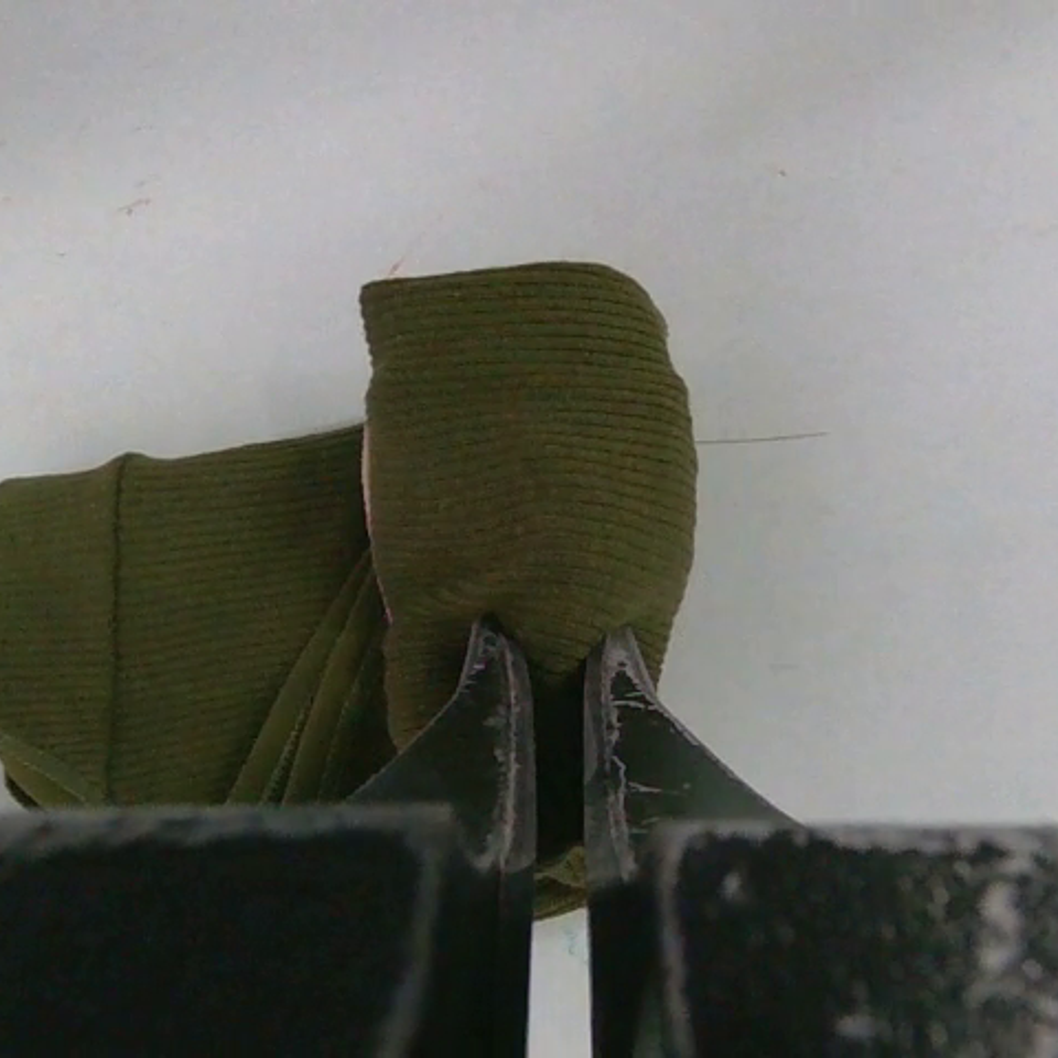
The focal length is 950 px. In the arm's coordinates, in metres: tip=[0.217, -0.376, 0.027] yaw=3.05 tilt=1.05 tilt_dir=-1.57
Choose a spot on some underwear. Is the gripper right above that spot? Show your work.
Underwear: at (525, 463)
Spot straight below the gripper: (593, 657)
Gap right in the image ≈ -0.003 m
Gap up in the image ≈ 0.026 m
Image right, in the arm's axes = (cos(yaw), sin(yaw)) = (cos(3.05), sin(3.05)) = (-0.996, 0.091)
Image up, in the arm's axes = (-sin(yaw), cos(yaw)) = (-0.091, -0.996)
Move = gap right × image right + gap up × image up = -0.003 × (-0.996, 0.091) + 0.026 × (-0.091, -0.996) = (0.001, -0.026) m
Target = tip + move = (0.217, -0.376) + (0.001, -0.026) = (0.218, -0.402) m
Distance to move = √(0.001² + (-0.026)²) = 0.026 m
Lined up (within 0.02 m)? 0.026 ≥ 0.02, so no
